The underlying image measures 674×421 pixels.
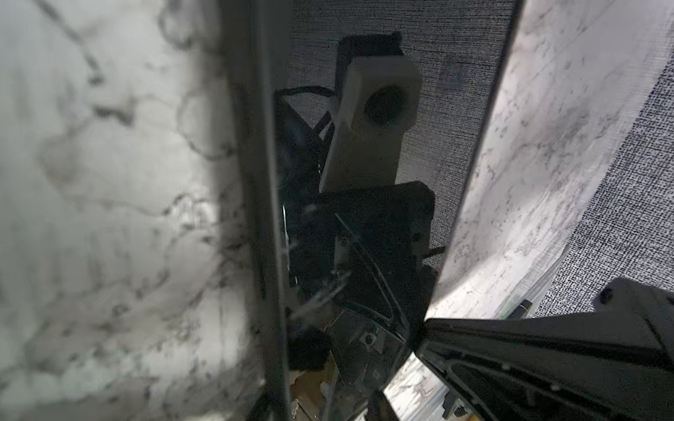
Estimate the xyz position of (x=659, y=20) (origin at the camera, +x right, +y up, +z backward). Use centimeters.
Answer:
(24.5, 13.6, -26.5)

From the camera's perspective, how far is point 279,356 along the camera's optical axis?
0.251 feet

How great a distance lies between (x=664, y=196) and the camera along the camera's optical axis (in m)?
0.491

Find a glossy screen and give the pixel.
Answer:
(390, 140)

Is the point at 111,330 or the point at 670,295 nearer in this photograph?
the point at 111,330

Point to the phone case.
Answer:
[245, 140]

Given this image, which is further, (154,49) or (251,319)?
(251,319)

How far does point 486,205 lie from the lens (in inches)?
6.31

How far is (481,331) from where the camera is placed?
0.126 meters

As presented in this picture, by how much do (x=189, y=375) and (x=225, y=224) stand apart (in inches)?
1.38

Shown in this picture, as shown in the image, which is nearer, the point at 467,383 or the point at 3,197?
the point at 3,197

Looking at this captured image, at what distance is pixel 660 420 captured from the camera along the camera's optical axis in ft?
0.309

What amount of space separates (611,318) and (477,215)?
6.1 centimetres

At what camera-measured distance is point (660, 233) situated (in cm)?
50.0

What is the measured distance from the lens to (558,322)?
0.409ft

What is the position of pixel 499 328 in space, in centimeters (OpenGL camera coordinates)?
(6.4, -4.5, -12.6)

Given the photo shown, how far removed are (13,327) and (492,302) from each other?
30.9 centimetres

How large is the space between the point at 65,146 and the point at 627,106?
0.457 meters

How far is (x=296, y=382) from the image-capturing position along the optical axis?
0.280 ft
